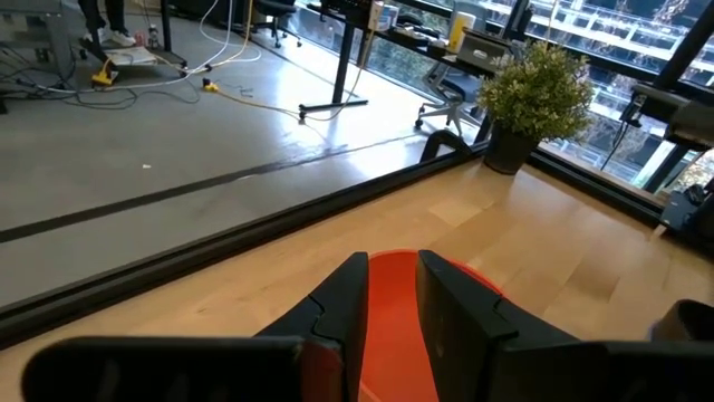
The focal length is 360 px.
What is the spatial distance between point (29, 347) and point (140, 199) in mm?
1737

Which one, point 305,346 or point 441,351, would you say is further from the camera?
point 441,351

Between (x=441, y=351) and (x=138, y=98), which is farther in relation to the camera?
(x=138, y=98)

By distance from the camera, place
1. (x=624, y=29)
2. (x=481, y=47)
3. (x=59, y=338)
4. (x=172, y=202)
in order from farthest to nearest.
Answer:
(x=624, y=29)
(x=481, y=47)
(x=172, y=202)
(x=59, y=338)

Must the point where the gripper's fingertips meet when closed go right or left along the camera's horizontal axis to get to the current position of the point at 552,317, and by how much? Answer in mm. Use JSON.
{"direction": "right", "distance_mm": 199}

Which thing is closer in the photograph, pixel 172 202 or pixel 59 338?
pixel 59 338

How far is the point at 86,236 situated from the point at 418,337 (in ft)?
5.505

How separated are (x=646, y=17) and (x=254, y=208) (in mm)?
3476

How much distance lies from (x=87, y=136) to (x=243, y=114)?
105.8 centimetres

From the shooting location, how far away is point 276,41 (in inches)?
190.63

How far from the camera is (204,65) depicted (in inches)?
139.52

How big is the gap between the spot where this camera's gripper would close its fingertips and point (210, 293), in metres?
0.263

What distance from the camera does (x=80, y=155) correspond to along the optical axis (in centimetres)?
194.2

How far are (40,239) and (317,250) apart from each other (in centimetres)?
160.6

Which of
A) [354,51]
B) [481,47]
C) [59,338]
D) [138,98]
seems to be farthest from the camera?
[354,51]

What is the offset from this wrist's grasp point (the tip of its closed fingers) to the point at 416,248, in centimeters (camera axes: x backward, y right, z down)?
(-33.0, 5.8, 3.4)

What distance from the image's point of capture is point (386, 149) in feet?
9.526

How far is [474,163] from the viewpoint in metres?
0.694

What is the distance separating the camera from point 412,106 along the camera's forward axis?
12.899 ft

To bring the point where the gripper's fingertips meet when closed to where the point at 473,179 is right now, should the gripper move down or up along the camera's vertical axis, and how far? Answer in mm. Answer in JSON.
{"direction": "up", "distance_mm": 64}

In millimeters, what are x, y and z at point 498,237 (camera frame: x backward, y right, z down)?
(-498, 190, 45)

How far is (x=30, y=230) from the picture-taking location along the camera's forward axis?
1.452 meters

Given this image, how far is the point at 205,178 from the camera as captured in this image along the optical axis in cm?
203.2

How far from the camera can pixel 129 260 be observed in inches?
56.71

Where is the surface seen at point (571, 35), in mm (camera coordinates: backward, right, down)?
(-3358, 1986, -1591)

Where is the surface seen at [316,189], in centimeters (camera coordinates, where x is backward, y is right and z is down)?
(-219.4, -26.7, -9.3)
